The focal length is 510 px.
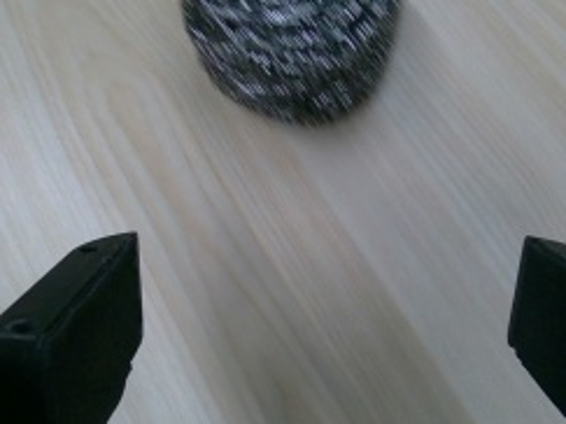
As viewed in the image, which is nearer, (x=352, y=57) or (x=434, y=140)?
(x=352, y=57)

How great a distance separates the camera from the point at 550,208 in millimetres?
146

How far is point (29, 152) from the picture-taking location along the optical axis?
154 millimetres

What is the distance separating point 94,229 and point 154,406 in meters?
0.054

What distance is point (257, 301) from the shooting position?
0.468 ft

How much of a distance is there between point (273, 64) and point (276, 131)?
0.102ft

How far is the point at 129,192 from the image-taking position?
5.94 inches

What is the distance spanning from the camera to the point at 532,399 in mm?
135

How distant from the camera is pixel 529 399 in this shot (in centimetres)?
13.5

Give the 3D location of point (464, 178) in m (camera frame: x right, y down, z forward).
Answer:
(0.053, -0.010, 0.149)

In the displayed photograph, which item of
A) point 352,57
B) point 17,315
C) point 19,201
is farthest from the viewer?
point 19,201

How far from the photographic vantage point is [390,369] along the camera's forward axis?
0.138 m

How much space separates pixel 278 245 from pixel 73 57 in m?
0.090

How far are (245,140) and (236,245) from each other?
0.032 metres

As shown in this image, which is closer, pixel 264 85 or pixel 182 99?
pixel 264 85

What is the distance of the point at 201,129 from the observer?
15.5 centimetres

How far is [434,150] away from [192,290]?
0.269ft

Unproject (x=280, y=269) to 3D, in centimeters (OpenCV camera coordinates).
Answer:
(-0.1, 1.6, 14.5)

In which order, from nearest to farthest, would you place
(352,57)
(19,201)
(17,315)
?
(17,315) → (352,57) → (19,201)

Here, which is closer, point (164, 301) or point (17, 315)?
point (17, 315)

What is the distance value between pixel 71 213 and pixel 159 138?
1.36 inches

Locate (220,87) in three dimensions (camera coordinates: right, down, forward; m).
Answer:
(-0.018, -0.036, 0.147)

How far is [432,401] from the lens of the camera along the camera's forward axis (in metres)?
0.135
